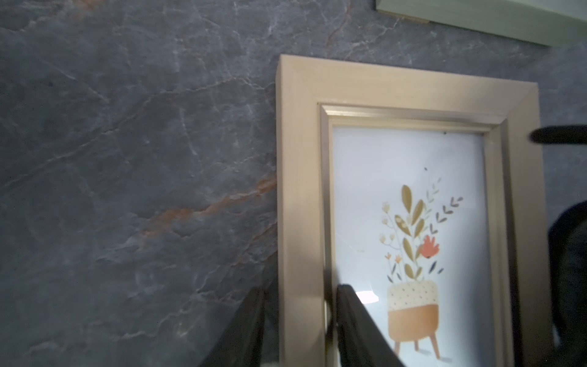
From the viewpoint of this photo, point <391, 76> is 10.0cm away.
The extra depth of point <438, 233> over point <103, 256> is 2.6cm.
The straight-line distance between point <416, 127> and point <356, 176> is 4.4cm.
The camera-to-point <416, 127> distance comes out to 11.4cm.
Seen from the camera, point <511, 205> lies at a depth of 11.1cm.
